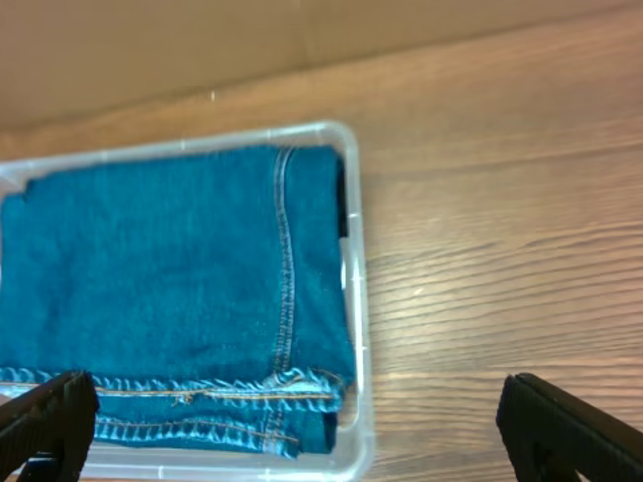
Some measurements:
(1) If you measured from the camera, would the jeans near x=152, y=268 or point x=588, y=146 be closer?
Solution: the jeans near x=152, y=268
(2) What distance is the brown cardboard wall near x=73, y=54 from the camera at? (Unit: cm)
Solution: 47.5 cm
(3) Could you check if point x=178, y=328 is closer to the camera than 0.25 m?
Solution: no
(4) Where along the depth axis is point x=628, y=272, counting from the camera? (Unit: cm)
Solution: 42.9 cm
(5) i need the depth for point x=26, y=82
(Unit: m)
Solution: 0.510 m
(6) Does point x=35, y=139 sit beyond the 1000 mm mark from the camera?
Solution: no
